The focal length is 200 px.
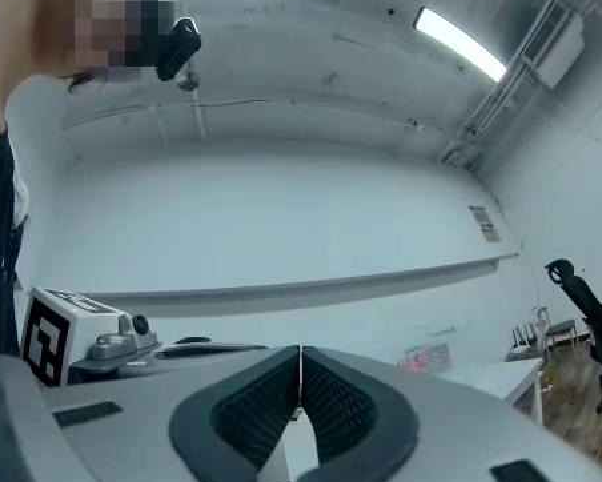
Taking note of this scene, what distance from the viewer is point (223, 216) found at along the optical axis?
5.000ft

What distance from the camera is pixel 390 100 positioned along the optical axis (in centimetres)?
201.6

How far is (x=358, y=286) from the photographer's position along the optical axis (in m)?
1.57

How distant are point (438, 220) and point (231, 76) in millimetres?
2593

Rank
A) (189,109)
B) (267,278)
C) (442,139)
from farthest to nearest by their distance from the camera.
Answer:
(442,139) > (189,109) > (267,278)

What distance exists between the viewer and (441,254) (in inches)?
66.86

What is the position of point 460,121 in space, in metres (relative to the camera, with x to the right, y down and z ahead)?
(2.279, -1.744, 2.213)

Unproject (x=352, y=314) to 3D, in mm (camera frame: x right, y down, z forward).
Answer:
(391, 563, 1450)

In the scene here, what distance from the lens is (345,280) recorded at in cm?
148.0

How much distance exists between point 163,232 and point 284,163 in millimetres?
1261

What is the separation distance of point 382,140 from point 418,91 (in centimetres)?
76.9

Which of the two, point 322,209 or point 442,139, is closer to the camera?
point 322,209

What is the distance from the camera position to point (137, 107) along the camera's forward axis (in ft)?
4.60

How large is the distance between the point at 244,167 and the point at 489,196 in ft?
11.85

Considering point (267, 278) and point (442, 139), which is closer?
point (267, 278)

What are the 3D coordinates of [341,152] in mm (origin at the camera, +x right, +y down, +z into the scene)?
(462, -1018, 2185)

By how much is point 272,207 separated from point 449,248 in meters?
1.78

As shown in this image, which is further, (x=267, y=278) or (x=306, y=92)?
(x=306, y=92)

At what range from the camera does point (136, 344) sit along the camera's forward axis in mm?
122

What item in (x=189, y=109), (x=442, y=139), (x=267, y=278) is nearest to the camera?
(x=267, y=278)

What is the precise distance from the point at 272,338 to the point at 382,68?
2765mm

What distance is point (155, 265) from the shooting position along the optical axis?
124.3cm

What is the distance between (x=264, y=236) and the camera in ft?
4.90
